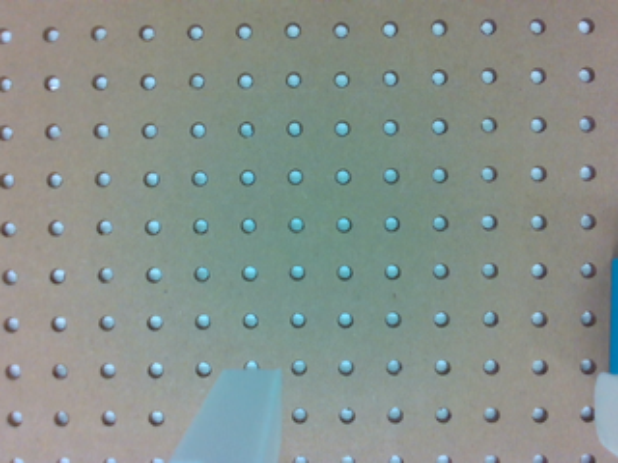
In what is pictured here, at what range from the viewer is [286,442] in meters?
0.313

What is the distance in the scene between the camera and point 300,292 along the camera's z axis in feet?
1.020

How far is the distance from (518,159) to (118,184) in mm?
207

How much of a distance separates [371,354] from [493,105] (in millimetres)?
144

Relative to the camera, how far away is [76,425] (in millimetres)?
314

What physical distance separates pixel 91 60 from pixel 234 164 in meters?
0.090

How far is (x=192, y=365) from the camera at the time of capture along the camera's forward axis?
31.3cm

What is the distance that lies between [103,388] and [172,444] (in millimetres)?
47

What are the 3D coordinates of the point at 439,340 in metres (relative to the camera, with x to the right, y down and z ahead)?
(0.067, 0.058, 0.311)

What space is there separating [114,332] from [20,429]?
7.2 centimetres

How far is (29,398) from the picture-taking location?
313 mm

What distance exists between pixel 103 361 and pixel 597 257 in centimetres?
26.3

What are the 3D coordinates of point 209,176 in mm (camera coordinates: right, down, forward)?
(-53, -28, 309)

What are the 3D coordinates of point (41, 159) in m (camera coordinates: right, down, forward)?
(-0.139, -0.037, 0.310)

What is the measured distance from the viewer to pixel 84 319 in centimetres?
31.2

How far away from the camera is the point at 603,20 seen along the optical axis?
30.5 cm

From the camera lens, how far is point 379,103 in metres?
0.307

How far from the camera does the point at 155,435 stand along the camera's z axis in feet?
1.028
